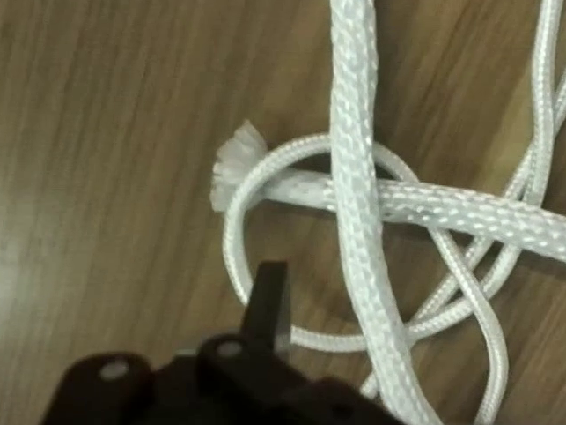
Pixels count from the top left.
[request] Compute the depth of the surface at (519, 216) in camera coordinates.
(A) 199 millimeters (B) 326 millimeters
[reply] (A) 199 millimeters
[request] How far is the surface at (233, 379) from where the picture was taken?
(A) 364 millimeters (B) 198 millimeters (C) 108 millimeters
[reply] (C) 108 millimeters
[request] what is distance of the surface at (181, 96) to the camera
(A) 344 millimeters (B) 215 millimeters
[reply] (B) 215 millimeters
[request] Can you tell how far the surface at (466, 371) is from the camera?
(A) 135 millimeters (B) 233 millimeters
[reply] (B) 233 millimeters
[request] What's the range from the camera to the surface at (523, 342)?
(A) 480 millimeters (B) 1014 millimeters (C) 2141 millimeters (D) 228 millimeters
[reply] (D) 228 millimeters
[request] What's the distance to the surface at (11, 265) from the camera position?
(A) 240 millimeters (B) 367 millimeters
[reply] (A) 240 millimeters
